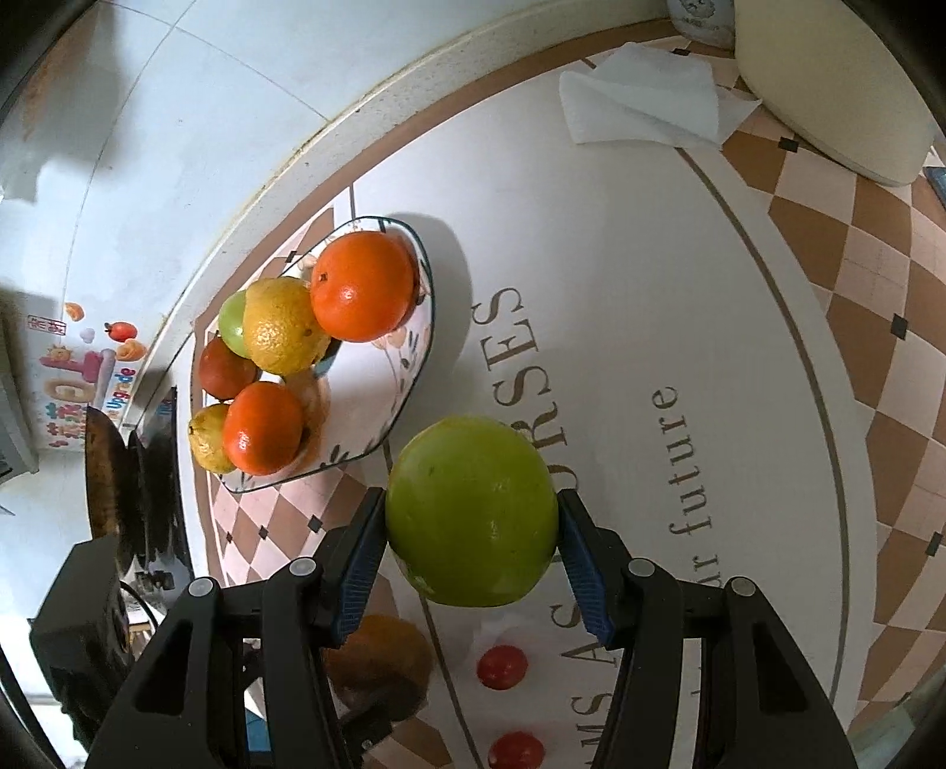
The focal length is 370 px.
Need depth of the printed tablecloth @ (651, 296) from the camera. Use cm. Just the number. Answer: 15.2
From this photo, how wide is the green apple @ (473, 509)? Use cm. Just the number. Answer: 4.9
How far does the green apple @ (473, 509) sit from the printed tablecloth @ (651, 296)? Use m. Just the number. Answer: 0.130
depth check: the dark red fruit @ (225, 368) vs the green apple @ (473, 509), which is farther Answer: dark red fruit
